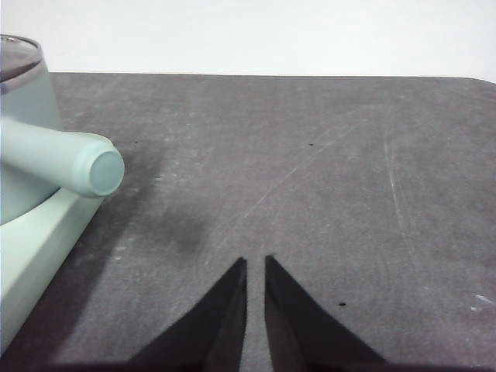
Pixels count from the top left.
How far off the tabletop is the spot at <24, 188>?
7.3 cm
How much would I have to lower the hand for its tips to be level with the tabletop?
11.5 cm
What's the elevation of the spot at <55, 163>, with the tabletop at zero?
11.3 cm
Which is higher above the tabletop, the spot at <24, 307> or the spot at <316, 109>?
the spot at <24, 307>
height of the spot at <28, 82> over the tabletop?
13.5 cm
